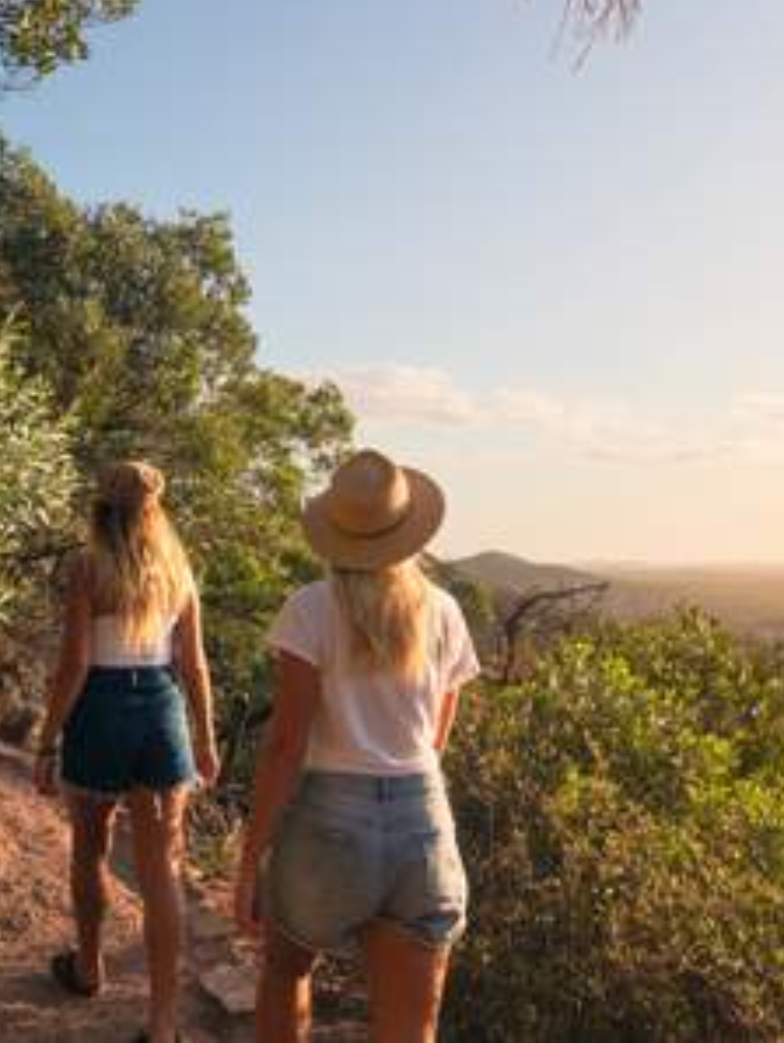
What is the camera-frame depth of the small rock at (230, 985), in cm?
677.3
